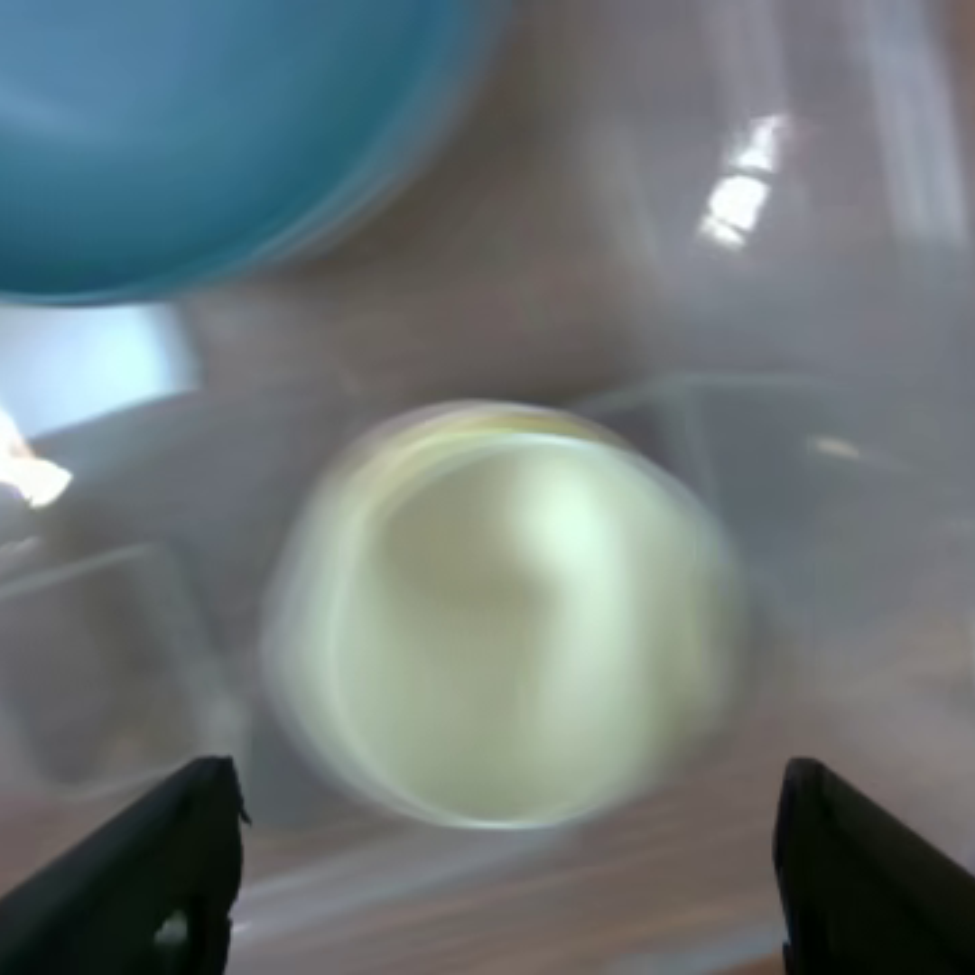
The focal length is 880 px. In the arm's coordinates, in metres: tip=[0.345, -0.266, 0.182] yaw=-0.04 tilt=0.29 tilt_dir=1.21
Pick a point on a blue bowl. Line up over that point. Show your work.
Blue bowl: pixel (52, 150)
Spot straight below the gripper: (475, 606)
Gap right in the picture ≈ -0.109 m
Gap up in the picture ≈ 0.096 m
Picture right, in the arm's axes = (cos(yaw), sin(yaw)) = (cos(-0.04), sin(-0.04)) = (0.999, -0.040)
Picture up, in the arm's axes = (-sin(yaw), cos(yaw)) = (0.040, 0.999)
Move = gap right × picture right + gap up × picture up = -0.109 × (0.999, -0.040) + 0.096 × (0.040, 0.999) = (-0.105, 0.100) m
Target = tip + move = (0.345, -0.266) + (-0.105, 0.100) = (0.240, -0.166) m
Length of the move = √((-0.105)² + 0.100²) = 0.145 m
Lined up to begin with (within 0.02 m)? 0.145 ≥ 0.02, so no
